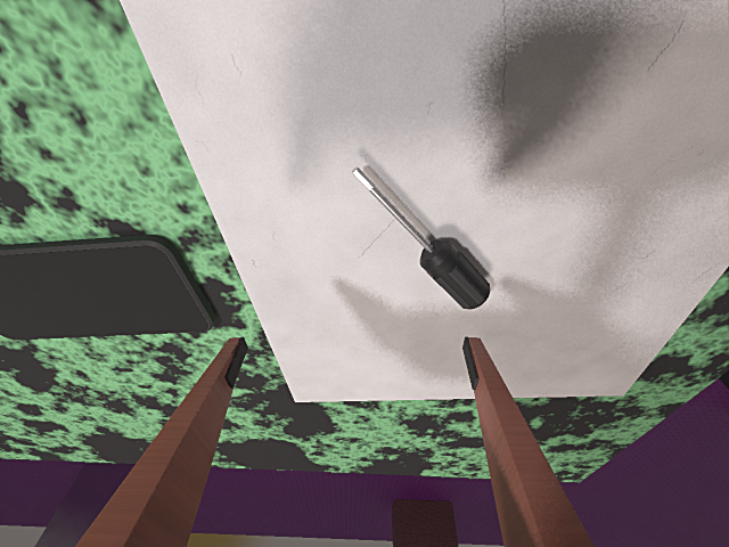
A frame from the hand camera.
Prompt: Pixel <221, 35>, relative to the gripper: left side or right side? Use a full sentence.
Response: The lateral correction needed for pixel <221, 35> is to the left.

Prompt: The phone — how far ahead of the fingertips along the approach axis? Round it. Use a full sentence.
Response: Along the gripper's pointing direction, the phone lies ahead of the fingertips by 0.06 m.

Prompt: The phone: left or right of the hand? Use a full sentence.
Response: To reach the phone, the hand has to go left.

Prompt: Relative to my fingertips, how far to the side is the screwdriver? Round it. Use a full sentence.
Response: With respect to the gripper tips, the lateral displacement of the screwdriver is 0.04 m to the right.

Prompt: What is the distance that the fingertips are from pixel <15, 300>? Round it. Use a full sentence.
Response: Pixel <15, 300> lies roughly 0.21 m from the fingertips.

